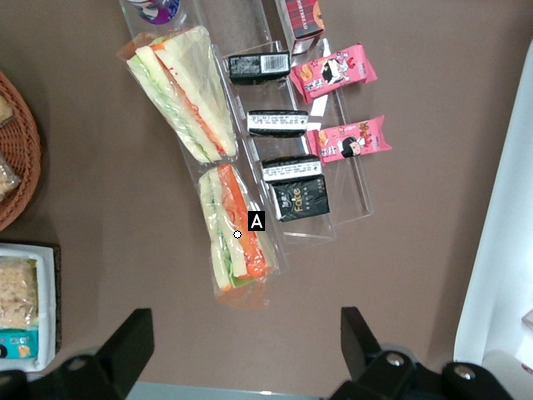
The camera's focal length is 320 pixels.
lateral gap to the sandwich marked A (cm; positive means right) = -2.4
